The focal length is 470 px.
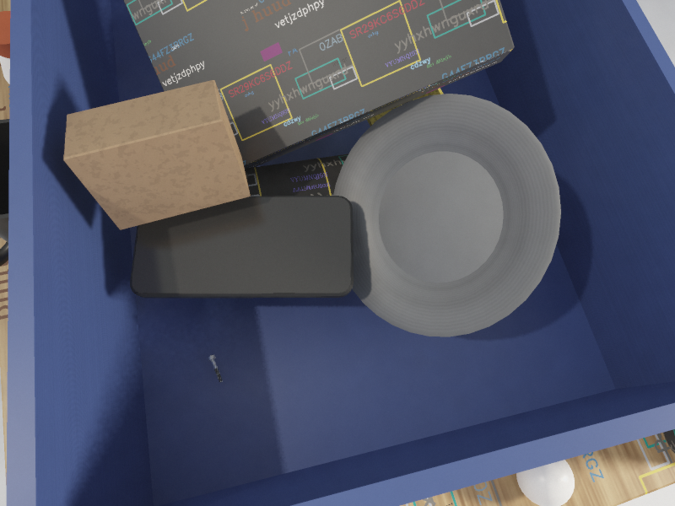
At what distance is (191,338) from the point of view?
378mm

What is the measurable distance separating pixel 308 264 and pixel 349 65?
5.14 inches

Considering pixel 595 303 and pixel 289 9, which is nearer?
pixel 289 9

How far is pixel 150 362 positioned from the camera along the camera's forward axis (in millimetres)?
368

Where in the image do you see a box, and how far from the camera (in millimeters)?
[157, 154], 260 millimeters

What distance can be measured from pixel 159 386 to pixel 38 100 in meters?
0.216

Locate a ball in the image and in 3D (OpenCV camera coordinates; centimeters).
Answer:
(548,483), at (14.9, 16.4, 33.2)

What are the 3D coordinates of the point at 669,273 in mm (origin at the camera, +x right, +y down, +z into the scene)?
(231, 14, 325)

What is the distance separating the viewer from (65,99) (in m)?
0.302

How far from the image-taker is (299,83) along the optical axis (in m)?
0.306

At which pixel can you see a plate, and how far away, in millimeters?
(449, 214), 313 millimeters

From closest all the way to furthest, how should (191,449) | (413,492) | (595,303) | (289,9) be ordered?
1. (413,492)
2. (289,9)
3. (191,449)
4. (595,303)

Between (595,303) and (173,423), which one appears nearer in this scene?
(173,423)

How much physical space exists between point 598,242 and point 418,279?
0.565 feet

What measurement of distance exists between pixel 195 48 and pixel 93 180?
0.117 metres

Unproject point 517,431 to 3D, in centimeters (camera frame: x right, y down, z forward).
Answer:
(10.2, 10.1, 26.4)

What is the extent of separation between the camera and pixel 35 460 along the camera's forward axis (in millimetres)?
191

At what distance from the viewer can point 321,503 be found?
0.644ft

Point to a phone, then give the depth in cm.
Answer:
[249,250], 31.6 cm

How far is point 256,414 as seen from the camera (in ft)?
1.189

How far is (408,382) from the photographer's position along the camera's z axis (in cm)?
38.2
